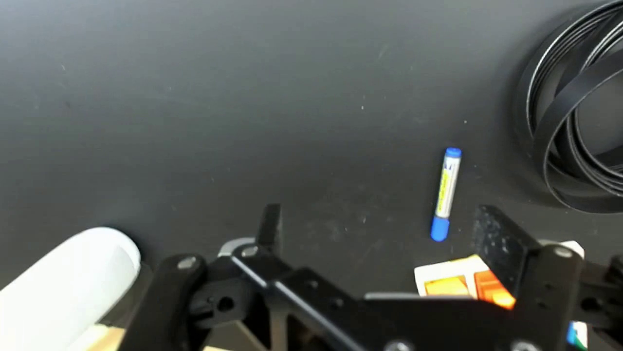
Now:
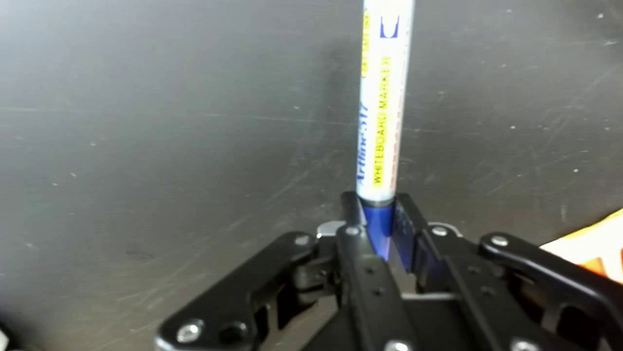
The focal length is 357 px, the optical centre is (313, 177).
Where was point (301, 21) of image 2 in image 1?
[341, 137]
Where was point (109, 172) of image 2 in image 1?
[229, 180]
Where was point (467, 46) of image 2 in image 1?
[414, 163]
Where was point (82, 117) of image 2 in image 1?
[226, 153]
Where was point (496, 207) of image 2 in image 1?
[418, 239]
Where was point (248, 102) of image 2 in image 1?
[308, 164]
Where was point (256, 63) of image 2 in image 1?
[316, 149]
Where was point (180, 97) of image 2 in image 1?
[276, 155]
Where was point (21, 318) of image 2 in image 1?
[150, 244]
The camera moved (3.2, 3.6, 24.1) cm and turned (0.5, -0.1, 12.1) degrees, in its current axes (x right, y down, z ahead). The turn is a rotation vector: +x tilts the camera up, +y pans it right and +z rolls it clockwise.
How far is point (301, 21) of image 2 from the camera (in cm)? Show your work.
Match in image 1: (341, 137)
Lens distortion: small
With the camera's turn undone = (341, 137) rotated by (-0.5, 0.1, -12.1) degrees = (333, 135)
Disparity in y = 135 - 21 = 114 px
Pixels from centre = 135 - 177 = -42 px
Depth = (focal length * move down - pixels from centre * move ahead) / disparity = (357 * 3.6 - (-42) * 24.1) / 114 = (1285.2 - (-1012.2)) / 114 = 2297.4 / 114 = 20.2 cm
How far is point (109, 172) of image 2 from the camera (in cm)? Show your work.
Match in image 1: (229, 180)
Lens distortion: small
With the camera's turn undone = (229, 180) rotated by (-0.5, 0.1, -12.1) degrees = (232, 201)
Disparity in x = 232 - 109 = 123 px
Pixels from centre = 232 - 313 = -81 px
Depth = (focal length * move right - pixels from centre * move ahead) / disparity = (357 * 3.2 - (-81) * 24.1) / 123 = (1142.4 - (-1952.1)) / 123 = 3094.5 / 123 = 25.2 cm
